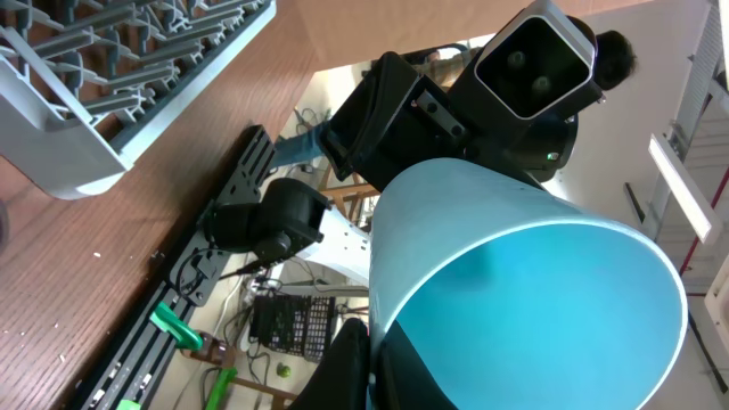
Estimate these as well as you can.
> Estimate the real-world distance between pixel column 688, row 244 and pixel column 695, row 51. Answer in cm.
182.4 cm
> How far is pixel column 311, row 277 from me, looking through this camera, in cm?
216.8 cm
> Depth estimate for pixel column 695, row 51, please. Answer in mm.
3149 mm
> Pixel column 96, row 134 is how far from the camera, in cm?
26.6 cm
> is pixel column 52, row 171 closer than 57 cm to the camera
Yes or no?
yes
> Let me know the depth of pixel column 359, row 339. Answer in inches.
3.1 in
